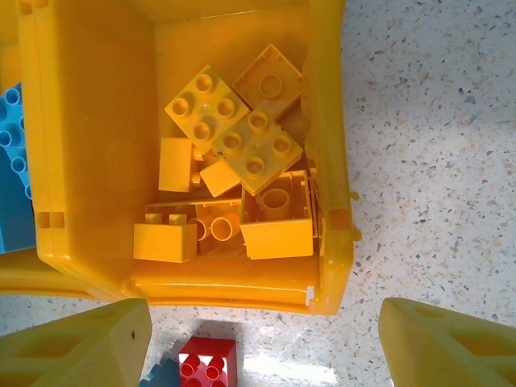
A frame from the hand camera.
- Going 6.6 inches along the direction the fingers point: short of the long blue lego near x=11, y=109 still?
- no
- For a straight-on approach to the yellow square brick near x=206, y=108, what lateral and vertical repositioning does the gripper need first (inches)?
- 1.1 inches left / 1.7 inches up
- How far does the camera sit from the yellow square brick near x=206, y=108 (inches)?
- 6.0 inches
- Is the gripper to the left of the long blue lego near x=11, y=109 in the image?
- no
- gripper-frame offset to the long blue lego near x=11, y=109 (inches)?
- 5.4 inches left / 1.6 inches up / 4.1 inches forward
